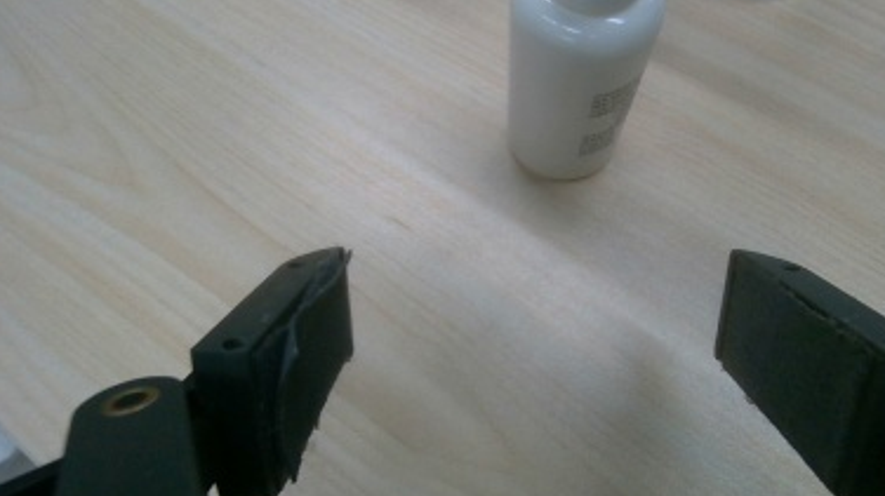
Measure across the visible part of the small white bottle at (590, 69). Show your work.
Physical size ≈ 2.8 cm
Endpoints: (509, 69), (643, 69)
Size in pixels = 643 - 509 = 134 px
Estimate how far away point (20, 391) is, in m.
0.120
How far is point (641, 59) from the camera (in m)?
0.101
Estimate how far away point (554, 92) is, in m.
0.106
